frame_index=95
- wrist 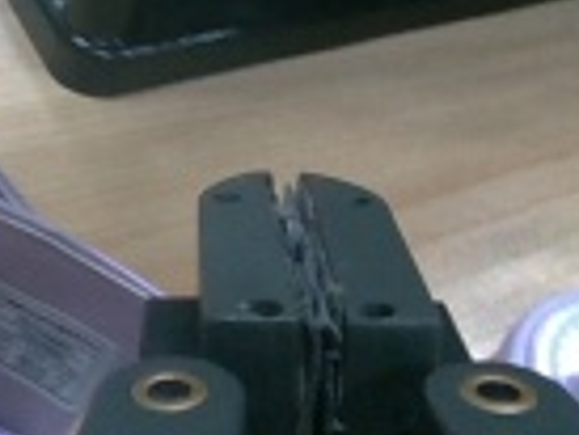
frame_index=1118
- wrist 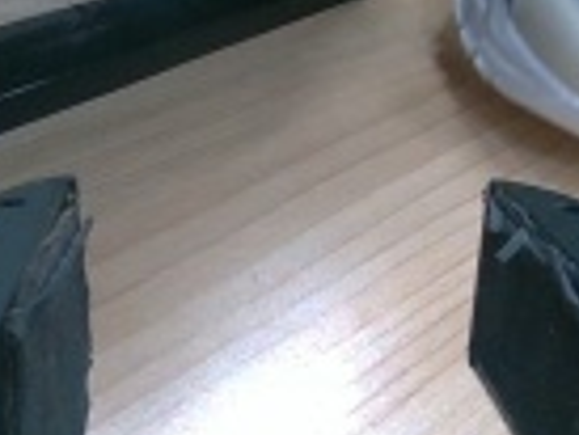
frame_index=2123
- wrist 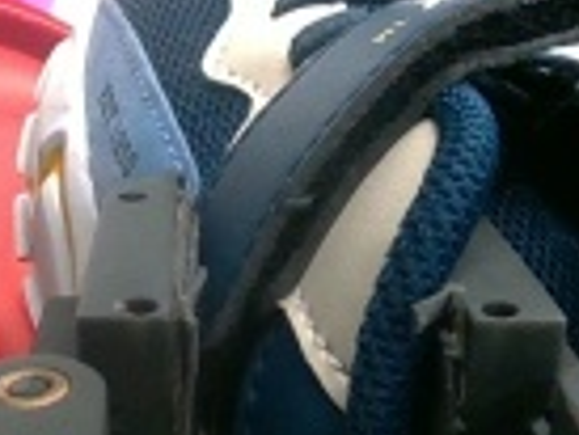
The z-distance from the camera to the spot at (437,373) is 0.087 m.
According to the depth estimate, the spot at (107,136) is 0.145 m from the camera.
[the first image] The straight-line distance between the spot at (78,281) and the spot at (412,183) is 0.114 m.
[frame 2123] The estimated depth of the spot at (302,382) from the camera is 0.088 m.
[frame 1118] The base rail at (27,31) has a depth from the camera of 0.264 m.
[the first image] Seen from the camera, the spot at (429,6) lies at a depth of 0.256 m.
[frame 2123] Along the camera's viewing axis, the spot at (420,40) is 0.094 m out.
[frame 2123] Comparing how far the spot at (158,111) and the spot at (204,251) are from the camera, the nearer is the spot at (204,251).
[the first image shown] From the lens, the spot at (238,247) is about 0.098 m away.
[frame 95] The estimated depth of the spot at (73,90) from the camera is 0.210 m.
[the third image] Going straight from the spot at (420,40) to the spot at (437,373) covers 0.033 m.
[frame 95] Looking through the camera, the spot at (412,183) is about 0.223 m away.
